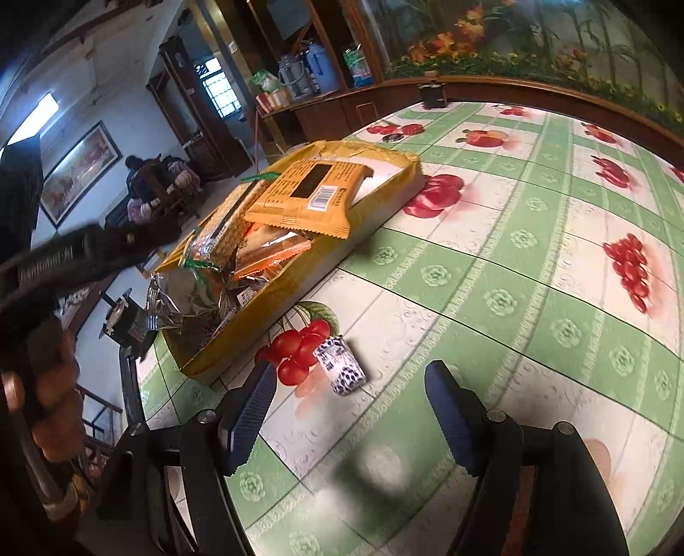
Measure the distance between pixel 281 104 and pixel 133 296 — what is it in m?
2.45

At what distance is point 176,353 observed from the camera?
0.576 ft

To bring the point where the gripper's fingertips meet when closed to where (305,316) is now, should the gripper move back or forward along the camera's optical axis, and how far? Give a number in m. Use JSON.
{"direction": "forward", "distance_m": 0.071}

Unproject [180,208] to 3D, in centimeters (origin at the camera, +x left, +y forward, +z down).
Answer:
(212.6, 269.0, -109.1)

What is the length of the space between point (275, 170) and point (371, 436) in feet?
1.09

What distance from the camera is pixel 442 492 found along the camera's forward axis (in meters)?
0.10

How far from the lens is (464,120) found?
36.8cm

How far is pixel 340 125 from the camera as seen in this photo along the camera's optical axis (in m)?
1.31

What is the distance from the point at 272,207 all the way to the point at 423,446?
0.18 m

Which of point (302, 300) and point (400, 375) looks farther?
point (302, 300)

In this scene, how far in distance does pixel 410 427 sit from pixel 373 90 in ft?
5.04

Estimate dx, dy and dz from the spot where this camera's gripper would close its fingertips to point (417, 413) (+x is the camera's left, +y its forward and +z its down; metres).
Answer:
(-0.036, 0.001, 0.028)

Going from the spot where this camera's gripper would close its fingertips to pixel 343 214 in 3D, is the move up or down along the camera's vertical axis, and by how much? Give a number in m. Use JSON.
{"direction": "up", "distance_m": 0.090}

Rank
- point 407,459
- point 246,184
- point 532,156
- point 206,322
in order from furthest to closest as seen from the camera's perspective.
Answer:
point 532,156, point 246,184, point 206,322, point 407,459

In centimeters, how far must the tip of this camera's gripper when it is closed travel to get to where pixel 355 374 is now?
1.6

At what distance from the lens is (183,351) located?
7.26 inches

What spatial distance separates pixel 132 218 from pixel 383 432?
3.55 meters

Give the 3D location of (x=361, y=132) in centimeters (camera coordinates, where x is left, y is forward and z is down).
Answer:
(-2.2, 41.3, -29.5)

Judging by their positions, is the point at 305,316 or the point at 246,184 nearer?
the point at 305,316

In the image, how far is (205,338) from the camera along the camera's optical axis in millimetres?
196

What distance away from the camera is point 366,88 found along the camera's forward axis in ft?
3.60

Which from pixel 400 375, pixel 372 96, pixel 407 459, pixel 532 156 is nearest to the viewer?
pixel 407 459

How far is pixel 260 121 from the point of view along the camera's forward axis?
5.758 feet

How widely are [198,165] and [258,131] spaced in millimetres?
2485

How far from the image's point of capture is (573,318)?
0.12m

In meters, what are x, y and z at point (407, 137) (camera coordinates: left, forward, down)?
(-0.095, 0.367, -0.256)

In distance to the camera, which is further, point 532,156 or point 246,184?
point 532,156
